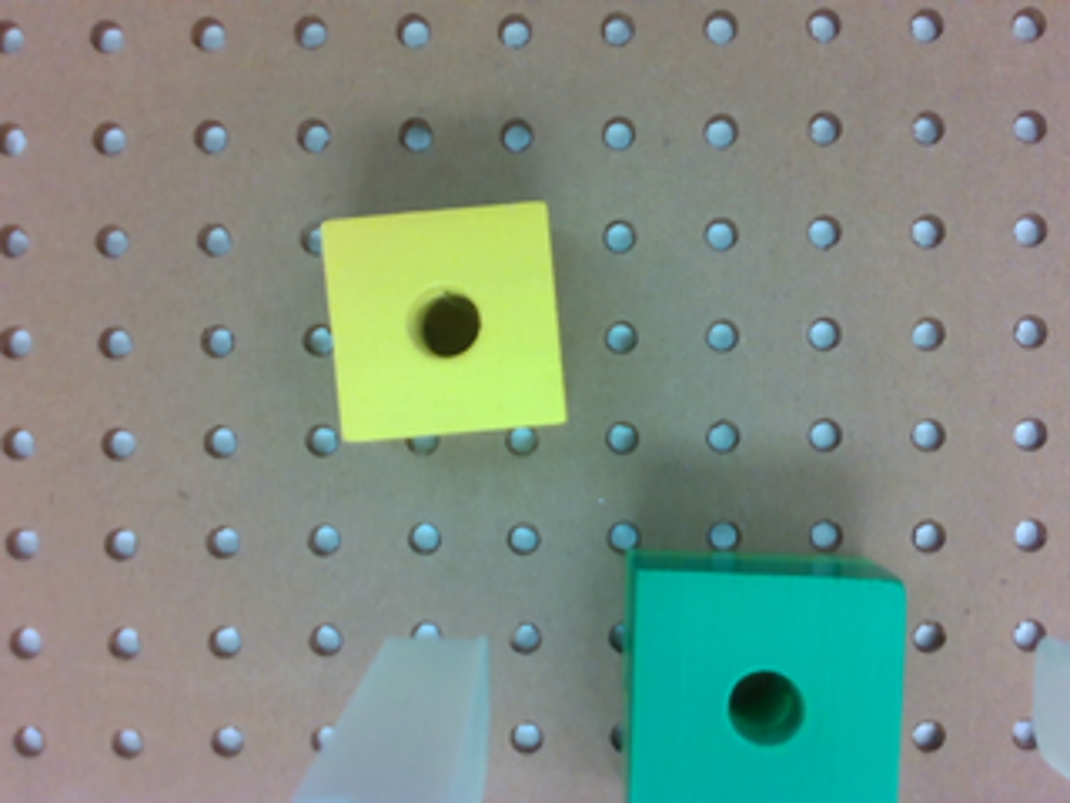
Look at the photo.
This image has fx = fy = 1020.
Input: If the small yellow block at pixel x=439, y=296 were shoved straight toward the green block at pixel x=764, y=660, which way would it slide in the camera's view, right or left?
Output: right
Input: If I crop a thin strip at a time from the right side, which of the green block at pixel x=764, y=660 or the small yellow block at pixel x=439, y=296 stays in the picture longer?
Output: the small yellow block
